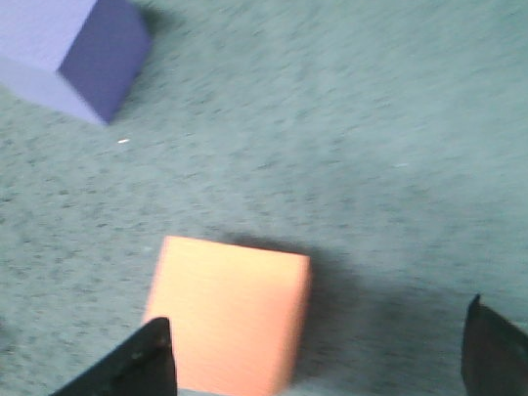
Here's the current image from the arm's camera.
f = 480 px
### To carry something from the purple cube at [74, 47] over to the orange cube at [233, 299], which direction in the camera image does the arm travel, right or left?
right

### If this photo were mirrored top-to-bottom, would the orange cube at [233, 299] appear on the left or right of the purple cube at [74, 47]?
right

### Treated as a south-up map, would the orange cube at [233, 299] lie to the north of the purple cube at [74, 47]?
yes

